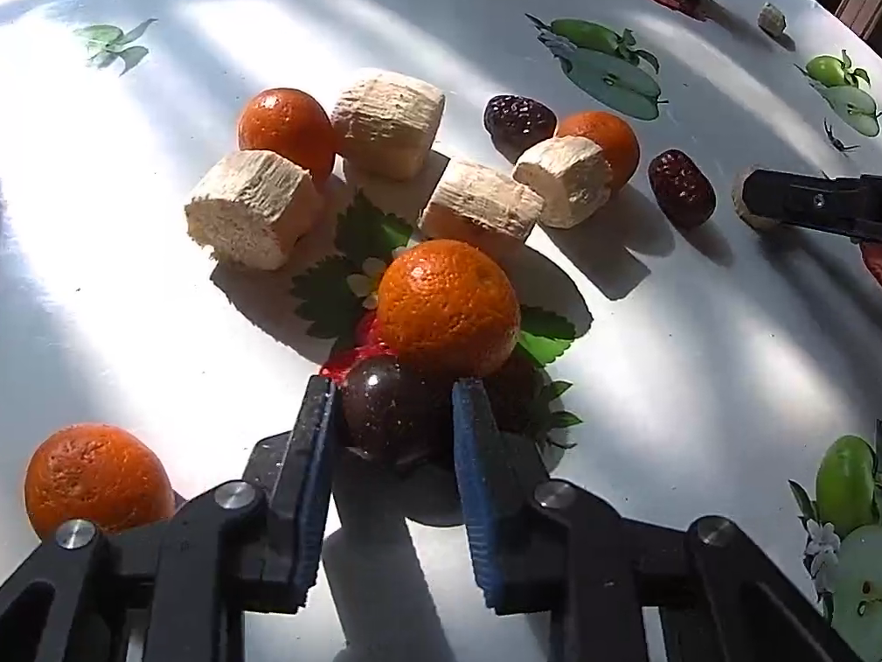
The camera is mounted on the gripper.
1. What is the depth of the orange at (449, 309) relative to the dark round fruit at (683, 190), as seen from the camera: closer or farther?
Closer
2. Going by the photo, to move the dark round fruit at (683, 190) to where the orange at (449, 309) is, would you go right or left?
Left
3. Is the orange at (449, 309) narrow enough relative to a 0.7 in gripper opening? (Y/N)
N
